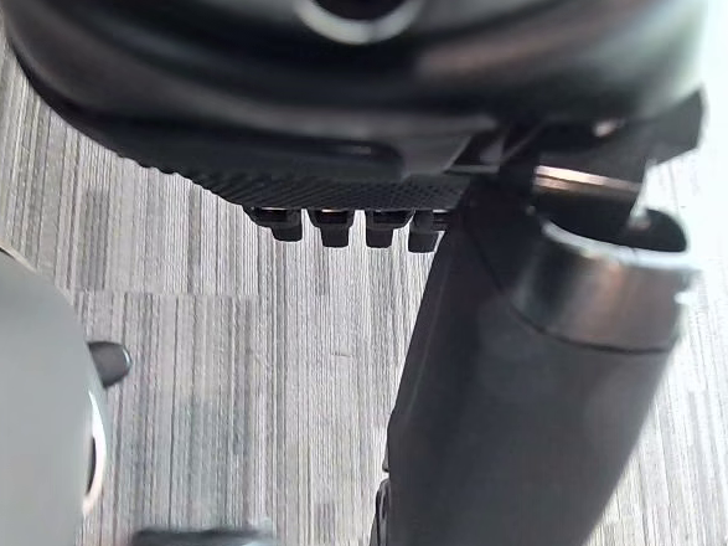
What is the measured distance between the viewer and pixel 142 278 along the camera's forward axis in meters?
0.521

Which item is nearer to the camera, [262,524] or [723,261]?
[262,524]

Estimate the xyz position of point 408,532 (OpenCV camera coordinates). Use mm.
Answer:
(8, 50, 68)

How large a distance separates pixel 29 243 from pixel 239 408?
0.352m

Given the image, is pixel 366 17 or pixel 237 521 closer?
pixel 366 17

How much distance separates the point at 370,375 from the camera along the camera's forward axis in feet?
1.959

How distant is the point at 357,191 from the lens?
7.4 cm

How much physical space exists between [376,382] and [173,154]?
579mm

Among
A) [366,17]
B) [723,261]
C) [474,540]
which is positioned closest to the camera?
[366,17]

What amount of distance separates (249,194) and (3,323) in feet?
0.434

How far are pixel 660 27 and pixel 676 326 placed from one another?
0.110 feet

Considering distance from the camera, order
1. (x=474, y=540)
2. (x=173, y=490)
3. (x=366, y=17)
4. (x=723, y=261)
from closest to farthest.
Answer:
(x=366, y=17) < (x=474, y=540) < (x=173, y=490) < (x=723, y=261)

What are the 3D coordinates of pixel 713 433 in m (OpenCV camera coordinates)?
(0.884, 0.406, 0.897)

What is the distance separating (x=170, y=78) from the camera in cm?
4.4

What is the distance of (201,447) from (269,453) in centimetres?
9.5

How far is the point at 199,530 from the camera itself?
0.489 metres

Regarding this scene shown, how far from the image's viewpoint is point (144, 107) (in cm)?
4.7

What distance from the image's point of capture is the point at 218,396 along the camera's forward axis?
1.723ft

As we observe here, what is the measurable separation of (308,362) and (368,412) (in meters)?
0.129

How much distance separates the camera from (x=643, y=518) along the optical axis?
2.466ft

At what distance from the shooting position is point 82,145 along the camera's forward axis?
529 mm

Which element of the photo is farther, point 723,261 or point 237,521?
point 723,261

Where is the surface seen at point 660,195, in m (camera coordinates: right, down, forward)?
(0.756, -0.196, 0.953)
